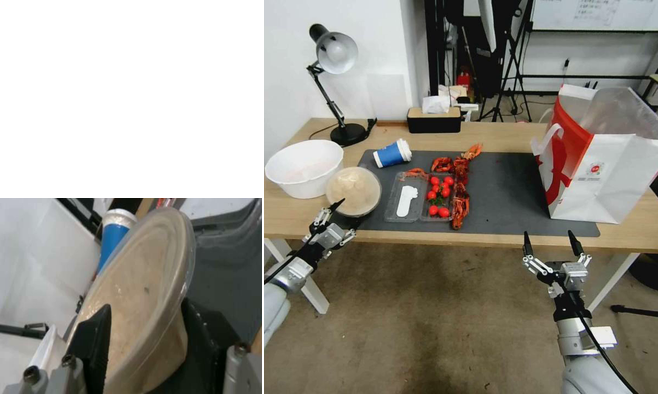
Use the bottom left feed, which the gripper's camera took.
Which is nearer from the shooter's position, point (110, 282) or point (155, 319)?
point (155, 319)

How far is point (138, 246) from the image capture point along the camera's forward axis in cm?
19.9

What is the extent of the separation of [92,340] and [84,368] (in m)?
0.012

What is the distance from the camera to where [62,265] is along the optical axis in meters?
0.645

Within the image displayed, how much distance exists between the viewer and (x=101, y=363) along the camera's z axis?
0.091m

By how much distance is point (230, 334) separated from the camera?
8.4 cm

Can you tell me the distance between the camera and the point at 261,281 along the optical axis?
0.137 meters

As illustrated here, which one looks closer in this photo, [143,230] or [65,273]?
[143,230]

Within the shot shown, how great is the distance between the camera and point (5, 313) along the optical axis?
0.646 metres

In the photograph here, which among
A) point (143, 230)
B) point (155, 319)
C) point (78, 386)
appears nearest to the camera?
point (78, 386)

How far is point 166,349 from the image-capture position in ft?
0.469

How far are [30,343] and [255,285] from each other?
2.365 feet

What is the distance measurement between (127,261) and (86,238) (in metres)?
0.476

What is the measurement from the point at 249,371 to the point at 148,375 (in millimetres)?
94

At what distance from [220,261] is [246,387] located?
0.130 metres

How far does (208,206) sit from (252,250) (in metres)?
0.077

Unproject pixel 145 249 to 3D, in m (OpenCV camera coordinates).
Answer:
(0.015, -0.035, 0.190)

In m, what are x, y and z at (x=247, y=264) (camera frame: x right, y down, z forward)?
(0.094, -0.019, 0.153)

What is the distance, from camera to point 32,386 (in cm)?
7.2

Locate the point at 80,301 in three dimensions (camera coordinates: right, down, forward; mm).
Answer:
(-179, 14, 670)

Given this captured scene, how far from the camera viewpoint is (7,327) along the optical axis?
22.42 inches

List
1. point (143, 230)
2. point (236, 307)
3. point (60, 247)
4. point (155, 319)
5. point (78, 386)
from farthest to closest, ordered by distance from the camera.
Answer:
point (60, 247) → point (143, 230) → point (236, 307) → point (155, 319) → point (78, 386)
